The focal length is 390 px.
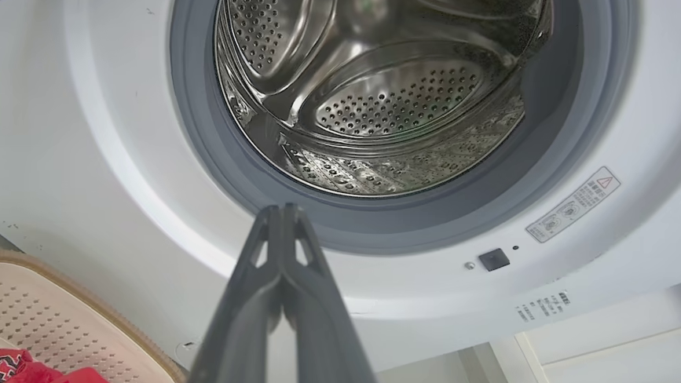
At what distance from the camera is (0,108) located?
318 mm

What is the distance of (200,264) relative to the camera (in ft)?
1.35

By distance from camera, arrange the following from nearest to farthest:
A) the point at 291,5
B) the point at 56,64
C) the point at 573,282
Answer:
the point at 56,64, the point at 573,282, the point at 291,5

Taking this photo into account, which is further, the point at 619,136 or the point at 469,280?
the point at 469,280

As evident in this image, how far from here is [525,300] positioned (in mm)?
404

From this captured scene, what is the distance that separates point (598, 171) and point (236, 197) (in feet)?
1.04

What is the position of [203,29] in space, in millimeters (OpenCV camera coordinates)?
(-107, -127, 293)

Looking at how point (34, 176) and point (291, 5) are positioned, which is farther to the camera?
point (291, 5)

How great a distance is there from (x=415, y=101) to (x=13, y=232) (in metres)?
0.66

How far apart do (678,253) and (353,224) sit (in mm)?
282

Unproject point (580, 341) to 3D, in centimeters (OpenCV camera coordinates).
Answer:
(105.5, 66.3, 182.6)

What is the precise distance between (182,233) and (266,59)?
1.340 feet

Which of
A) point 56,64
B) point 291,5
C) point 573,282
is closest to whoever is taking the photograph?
point 56,64

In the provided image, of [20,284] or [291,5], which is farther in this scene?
[291,5]

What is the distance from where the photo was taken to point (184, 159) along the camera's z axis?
362 millimetres

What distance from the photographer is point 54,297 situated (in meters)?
0.36

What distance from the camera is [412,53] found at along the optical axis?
67.8 cm

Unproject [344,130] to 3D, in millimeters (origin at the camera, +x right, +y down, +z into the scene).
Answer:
(6, -119, 771)

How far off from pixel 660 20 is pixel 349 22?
0.45 metres

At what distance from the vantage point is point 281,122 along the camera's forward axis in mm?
753

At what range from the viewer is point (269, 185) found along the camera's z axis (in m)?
0.40

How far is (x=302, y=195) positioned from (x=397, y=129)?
388 millimetres

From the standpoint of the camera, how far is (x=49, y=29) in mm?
276
